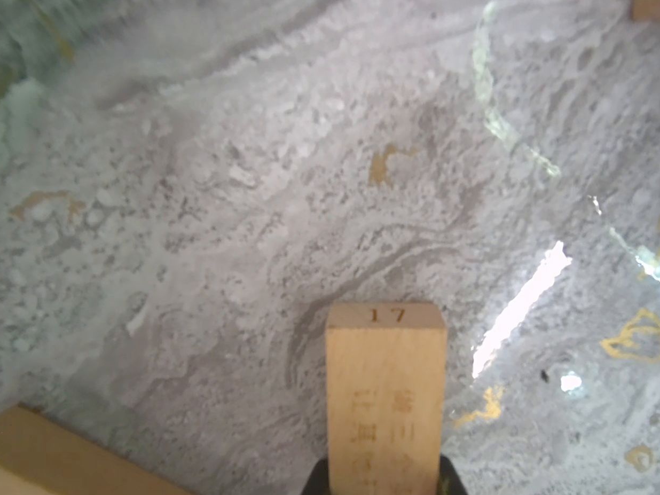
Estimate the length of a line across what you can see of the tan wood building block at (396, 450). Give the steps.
Actual size ≈ 2.4 cm
Edges: (329, 450), (439, 450)
Size in pixels = 439 - 329 = 110 px
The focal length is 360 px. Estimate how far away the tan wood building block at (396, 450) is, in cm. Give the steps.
Distance from the camera = focal length · actual size / size in pixels = 360 · 2.4 / 110 = 7.9 cm
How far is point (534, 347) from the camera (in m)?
0.089
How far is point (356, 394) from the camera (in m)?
0.075
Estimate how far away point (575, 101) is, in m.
0.075
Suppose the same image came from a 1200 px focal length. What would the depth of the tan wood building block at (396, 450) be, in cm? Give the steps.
Distance from the camera = focal length · actual size / size in pixels = 1200 · 2.4 / 110 = 26.2 cm
